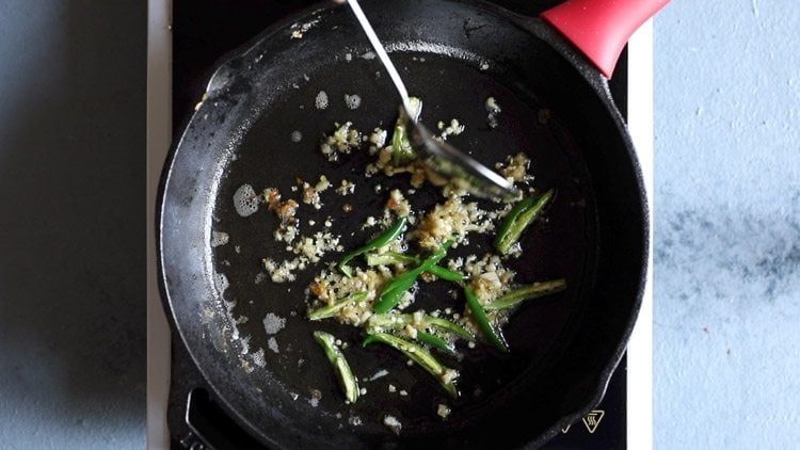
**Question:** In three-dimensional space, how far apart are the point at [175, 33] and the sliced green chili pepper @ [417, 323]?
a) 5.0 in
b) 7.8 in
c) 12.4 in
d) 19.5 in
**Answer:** b)

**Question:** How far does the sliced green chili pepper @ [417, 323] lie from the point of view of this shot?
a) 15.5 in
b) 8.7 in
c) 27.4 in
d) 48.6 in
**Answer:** c)

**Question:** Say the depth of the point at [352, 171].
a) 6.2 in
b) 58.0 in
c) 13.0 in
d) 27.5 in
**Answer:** d)

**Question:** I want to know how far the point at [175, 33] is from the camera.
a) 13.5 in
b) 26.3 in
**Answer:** b)

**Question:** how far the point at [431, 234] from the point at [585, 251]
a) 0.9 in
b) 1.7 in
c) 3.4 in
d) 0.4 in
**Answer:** c)

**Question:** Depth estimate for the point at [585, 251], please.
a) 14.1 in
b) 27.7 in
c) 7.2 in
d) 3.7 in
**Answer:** b)

